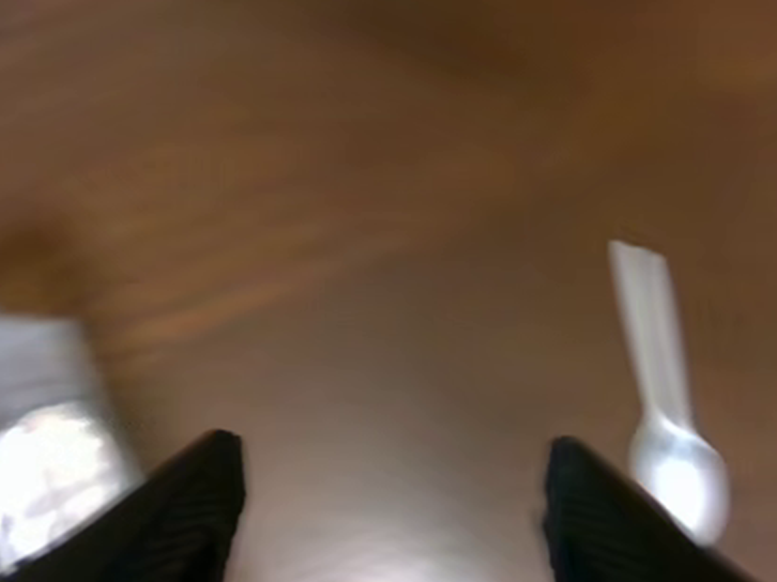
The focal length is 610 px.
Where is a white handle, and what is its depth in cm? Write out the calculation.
Location: (640, 267)
Opposite edges: (635, 246), (670, 421)
Size in pixels = √((670 - 635)² + (421 - 246)²) = 178 px
True size ≈ 10.4 cm
Distance from the camera = focal length × true size / size in pixels = 610 × 10.4 / 178 = 35.6 cm
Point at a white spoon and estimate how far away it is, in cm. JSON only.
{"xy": [678, 466], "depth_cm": 35.2}
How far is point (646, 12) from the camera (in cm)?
37.2
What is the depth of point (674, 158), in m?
0.365
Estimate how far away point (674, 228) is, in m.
0.362
